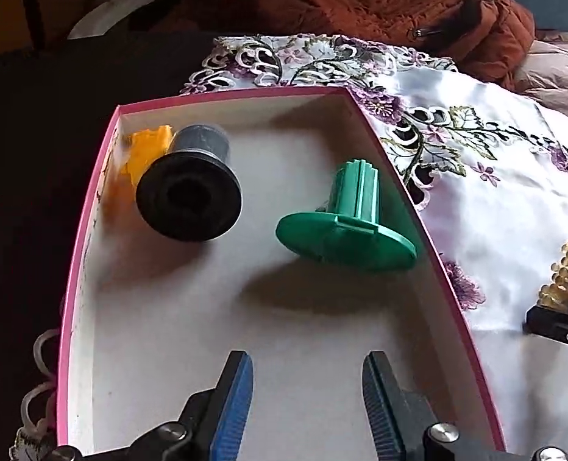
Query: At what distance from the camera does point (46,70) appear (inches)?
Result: approx. 15.1 inches
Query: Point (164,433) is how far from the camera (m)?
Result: approx. 0.074 metres
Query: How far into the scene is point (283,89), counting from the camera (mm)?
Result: approx. 281 millimetres
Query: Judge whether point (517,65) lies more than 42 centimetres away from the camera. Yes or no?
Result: yes
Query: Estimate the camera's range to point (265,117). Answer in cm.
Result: approx. 29.0 centimetres
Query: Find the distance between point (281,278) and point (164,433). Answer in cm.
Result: approx. 13.4 centimetres
